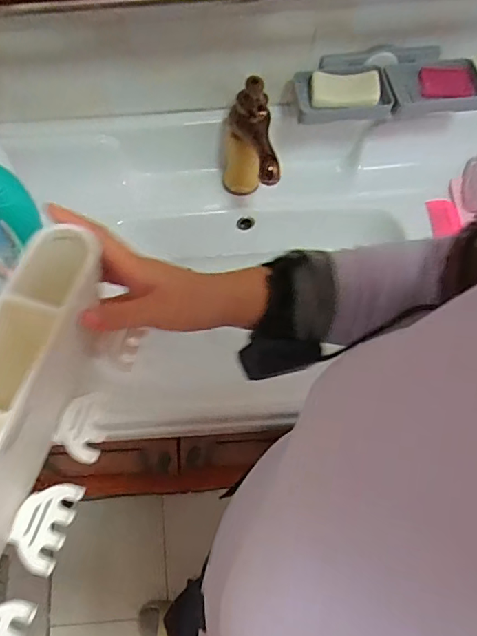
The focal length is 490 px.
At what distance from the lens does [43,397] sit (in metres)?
0.368

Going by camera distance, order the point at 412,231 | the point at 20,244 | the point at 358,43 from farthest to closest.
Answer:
the point at 412,231, the point at 358,43, the point at 20,244

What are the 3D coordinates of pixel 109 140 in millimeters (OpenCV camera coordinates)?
(-211, -283, 773)

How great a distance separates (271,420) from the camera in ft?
2.057

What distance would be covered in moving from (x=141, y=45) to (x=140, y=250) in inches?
12.58

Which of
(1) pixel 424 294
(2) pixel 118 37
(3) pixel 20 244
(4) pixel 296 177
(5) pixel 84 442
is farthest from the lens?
(4) pixel 296 177

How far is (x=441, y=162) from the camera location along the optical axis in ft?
2.795

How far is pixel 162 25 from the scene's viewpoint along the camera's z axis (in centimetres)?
63.8

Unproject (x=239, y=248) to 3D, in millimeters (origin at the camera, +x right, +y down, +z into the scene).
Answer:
(-2, -122, 878)

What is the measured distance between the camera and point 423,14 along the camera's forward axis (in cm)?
69.5

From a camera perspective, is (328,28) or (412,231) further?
(412,231)

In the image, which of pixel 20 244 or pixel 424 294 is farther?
pixel 20 244

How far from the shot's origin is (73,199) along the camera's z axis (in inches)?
30.60

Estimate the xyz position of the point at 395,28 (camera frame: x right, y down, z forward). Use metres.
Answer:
(0.207, -0.390, 0.708)

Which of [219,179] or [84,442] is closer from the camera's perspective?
[84,442]

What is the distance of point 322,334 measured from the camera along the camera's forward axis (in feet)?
1.439

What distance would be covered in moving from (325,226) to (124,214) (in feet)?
1.130

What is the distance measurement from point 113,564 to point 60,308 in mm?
1117

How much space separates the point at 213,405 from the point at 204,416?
0.058ft

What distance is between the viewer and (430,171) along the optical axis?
0.851 meters

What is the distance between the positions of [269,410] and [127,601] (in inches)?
36.11

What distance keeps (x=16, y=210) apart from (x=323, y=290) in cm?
39.2

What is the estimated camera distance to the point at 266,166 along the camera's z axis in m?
0.658
